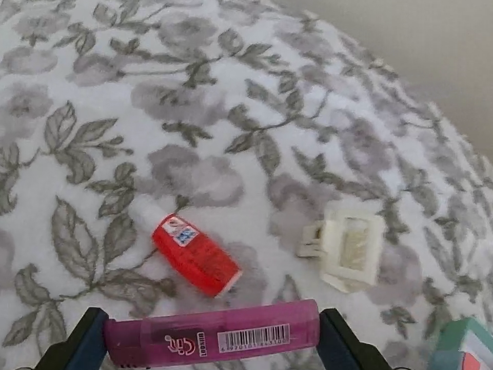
Operator: Give me the width of the red glue bottle, please. I need it in centimetres.
Robot: 2.5 centimetres
Operator: What's the z-distance of the red glue bottle from the camera, in centimetres?
Robot: 17.4 centimetres
Operator: dist the red glue bottle at pixel x=196, y=254 to the purple lighter at pixel x=210, y=340, in centimetres?
Robot: 7.3 centimetres
Operator: Say which is nearer to the lens: the purple lighter or the floral cloth.
Robot: the purple lighter
